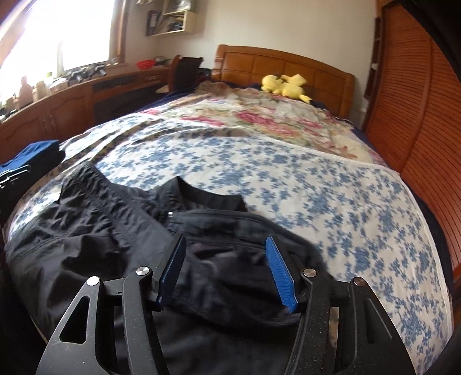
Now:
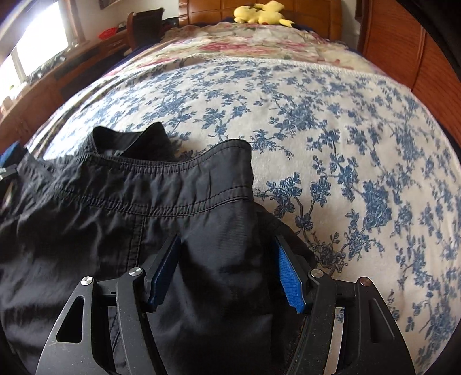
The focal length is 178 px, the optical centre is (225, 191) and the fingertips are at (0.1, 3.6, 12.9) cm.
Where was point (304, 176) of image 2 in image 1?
[324, 243]
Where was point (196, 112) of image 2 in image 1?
[255, 189]
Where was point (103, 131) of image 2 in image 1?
[182, 182]
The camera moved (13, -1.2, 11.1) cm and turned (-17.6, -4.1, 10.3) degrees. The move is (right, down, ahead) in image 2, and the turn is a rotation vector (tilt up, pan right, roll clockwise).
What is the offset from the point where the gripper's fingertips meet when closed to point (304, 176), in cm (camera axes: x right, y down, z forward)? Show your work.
Same point in image 1: (324, 243)
Lens distortion: too large to triangulate
Estimated depth ~ 17.5 cm
Right of the camera ~ 8.4 cm
Down from the camera ~ -1.5 cm
From the fingertips = (right, down, depth) - fingertips = (8.4, -1.5, 17.5) - (0.1, 3.6, 12.9) = (8.3, -5.1, 4.6) cm
Between the fingers? no
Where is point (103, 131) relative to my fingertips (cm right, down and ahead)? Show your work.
Same point in image 1: (182, 182)
Lens distortion: too large to triangulate
Estimated depth ~ 23.1 cm
Right of the camera ~ -20.1 cm
Down from the camera ~ -9.9 cm
From the fingertips = (right, down, depth) - fingertips = (-20.1, -9.9, 23.1) - (0.1, 3.6, 12.9) = (-20.2, -13.5, 10.2) cm
Between the fingers? no
